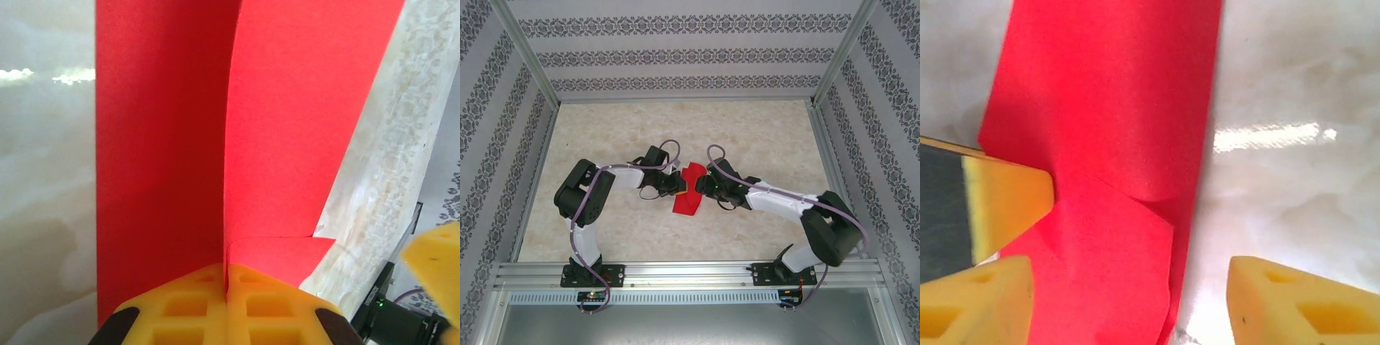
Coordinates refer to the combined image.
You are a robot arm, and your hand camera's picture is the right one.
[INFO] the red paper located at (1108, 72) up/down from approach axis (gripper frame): up 22 millimeters
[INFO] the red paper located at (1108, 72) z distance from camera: 151 millimeters
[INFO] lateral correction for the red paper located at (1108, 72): left 8 millimeters
